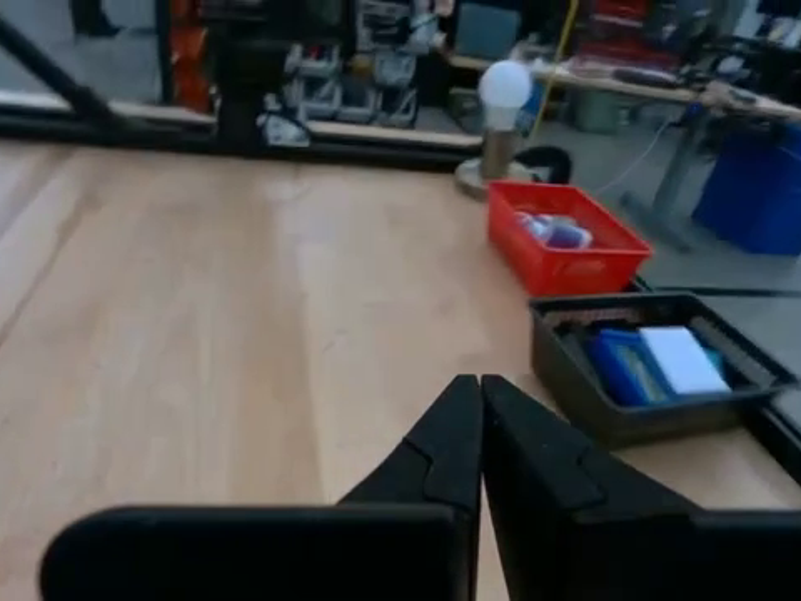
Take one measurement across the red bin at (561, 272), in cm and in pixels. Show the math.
Actual size ≈ 14.1 cm
Opposite edges: (489, 237), (638, 237)
Size in the image = 638 − 489 = 149 px
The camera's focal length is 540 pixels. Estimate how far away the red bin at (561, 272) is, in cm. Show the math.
Distance from the camera = focal length × actual size ÷ size in the image = 540 × 14.1 ÷ 149 = 51.1 cm
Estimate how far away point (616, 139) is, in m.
4.477
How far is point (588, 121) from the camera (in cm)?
437.1
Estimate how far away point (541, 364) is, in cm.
38.0
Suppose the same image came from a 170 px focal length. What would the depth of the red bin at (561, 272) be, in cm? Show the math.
Distance from the camera = focal length × actual size ÷ size in the image = 170 × 14.1 ÷ 149 = 16.1 cm
